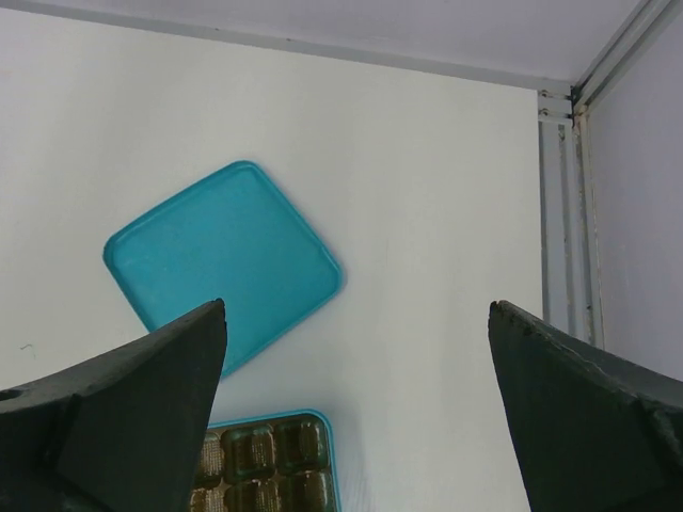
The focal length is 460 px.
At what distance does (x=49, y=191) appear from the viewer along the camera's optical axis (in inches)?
19.57

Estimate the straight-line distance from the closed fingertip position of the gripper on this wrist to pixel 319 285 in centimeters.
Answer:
32.2

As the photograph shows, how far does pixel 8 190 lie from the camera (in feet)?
1.625

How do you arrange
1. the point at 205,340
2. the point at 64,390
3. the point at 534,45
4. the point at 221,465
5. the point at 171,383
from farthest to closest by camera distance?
the point at 534,45
the point at 221,465
the point at 205,340
the point at 171,383
the point at 64,390

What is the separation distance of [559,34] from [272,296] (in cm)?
45.3

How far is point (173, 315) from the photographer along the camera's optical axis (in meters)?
0.456

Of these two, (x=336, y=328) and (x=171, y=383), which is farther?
(x=336, y=328)

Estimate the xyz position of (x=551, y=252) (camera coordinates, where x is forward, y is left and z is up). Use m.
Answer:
(0.512, -0.238, 0.004)

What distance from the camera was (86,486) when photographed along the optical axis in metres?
0.075

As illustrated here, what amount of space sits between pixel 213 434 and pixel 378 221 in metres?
0.265

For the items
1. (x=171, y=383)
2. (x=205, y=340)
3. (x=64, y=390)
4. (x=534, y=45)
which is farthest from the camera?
(x=534, y=45)

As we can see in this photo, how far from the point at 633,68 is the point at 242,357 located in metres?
0.535

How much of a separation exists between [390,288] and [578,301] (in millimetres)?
216

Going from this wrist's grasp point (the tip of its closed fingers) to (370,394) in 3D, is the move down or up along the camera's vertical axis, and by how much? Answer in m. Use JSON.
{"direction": "down", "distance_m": 0.115}

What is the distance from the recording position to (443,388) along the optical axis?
445mm

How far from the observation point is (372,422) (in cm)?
43.1

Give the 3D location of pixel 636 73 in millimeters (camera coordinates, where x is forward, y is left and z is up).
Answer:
(506, -335, 208)

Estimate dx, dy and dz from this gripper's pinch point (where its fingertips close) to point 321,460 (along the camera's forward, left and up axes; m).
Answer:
(0.219, 0.020, -0.146)

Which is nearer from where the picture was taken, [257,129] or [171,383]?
[171,383]

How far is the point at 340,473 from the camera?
41.5cm

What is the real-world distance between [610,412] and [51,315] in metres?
0.499

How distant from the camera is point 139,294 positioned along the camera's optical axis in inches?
18.17

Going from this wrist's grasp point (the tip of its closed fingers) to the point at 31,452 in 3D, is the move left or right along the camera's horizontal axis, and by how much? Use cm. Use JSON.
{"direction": "left", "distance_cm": 4.6}

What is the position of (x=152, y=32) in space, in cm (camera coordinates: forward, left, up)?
(57.7, 23.3, 27.6)

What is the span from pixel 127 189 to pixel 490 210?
0.398 metres

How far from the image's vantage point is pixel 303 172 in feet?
1.706

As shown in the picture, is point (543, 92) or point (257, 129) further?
point (543, 92)
